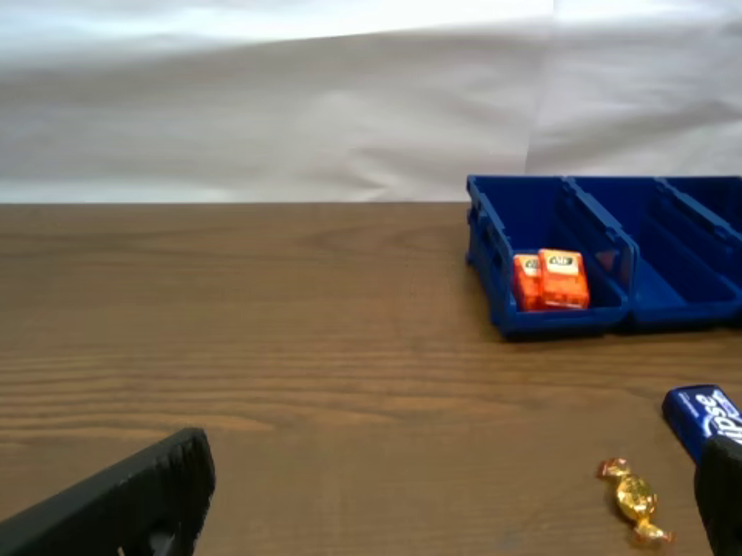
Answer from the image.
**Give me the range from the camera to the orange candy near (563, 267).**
403 millimetres

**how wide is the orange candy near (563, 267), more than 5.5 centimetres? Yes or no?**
no

